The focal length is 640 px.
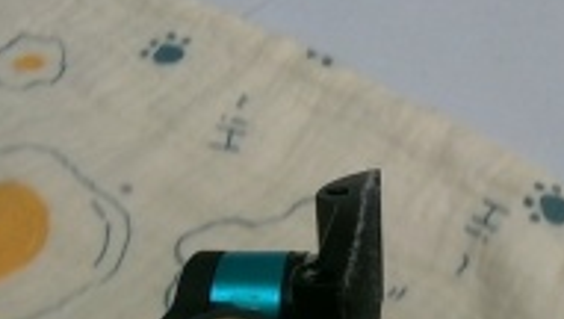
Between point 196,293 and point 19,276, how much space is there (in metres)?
0.122

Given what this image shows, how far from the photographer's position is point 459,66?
23.1 centimetres

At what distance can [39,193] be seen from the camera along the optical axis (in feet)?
0.678

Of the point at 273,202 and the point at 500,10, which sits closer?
the point at 273,202

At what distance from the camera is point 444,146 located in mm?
205

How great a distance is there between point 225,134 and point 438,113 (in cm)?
7.1

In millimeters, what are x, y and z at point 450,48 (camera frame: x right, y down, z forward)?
(63, -42, 238)

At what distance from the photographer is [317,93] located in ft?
0.744

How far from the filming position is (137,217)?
0.198 metres

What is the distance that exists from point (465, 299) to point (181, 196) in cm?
8.9

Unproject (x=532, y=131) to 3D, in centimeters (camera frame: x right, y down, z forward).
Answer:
(8.4, -1.0, 20.7)

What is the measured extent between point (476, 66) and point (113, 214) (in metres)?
0.133

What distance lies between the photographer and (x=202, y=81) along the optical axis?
9.23 inches

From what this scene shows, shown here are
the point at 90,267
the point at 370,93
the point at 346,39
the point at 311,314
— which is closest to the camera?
the point at 311,314

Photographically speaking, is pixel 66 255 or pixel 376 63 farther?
pixel 376 63

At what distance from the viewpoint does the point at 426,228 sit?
0.607ft

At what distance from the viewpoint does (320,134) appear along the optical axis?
0.214 metres

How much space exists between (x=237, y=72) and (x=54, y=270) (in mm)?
90

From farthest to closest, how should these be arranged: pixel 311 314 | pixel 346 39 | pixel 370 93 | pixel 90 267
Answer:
pixel 346 39, pixel 370 93, pixel 90 267, pixel 311 314

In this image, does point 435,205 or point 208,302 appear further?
point 435,205

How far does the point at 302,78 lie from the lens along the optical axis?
232mm

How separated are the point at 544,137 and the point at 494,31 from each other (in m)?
0.058

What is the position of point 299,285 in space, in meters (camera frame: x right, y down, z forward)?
(0.002, 0.015, 0.076)
